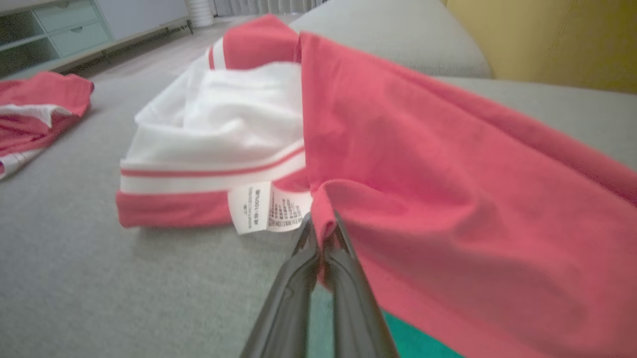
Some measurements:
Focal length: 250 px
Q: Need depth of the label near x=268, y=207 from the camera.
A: ~12.5 centimetres
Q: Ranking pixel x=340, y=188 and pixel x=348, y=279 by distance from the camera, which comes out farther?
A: Pixel x=340, y=188
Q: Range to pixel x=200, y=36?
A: ~246.6 centimetres
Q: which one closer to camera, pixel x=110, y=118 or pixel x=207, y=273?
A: Pixel x=207, y=273
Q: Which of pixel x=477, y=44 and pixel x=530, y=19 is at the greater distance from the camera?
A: Pixel x=477, y=44
